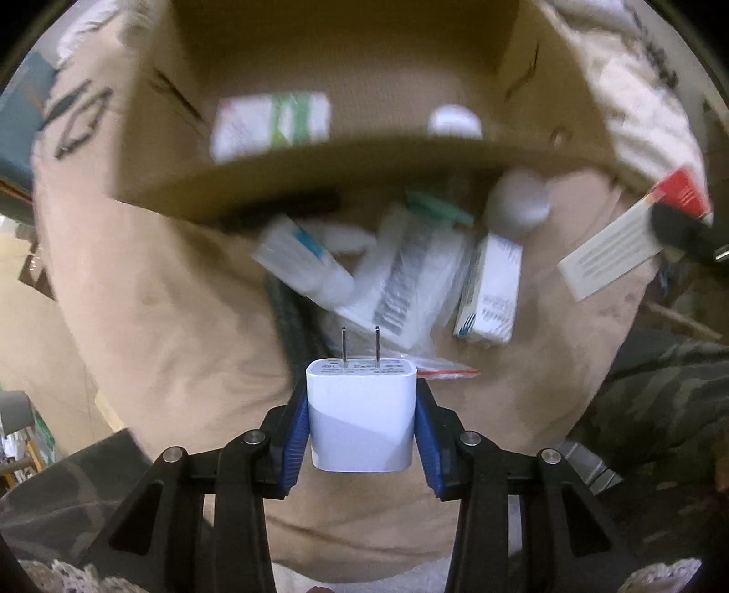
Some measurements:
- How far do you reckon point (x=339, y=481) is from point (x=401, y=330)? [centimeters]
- Around 12.0 cm.
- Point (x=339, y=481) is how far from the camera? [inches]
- Around 7.1 in.
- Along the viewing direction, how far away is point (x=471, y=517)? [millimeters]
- Around 44 mm.
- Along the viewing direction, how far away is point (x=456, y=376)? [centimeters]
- Around 16.8 cm.
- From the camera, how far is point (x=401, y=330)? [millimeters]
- Around 174 mm.
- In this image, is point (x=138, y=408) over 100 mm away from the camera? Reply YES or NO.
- YES.
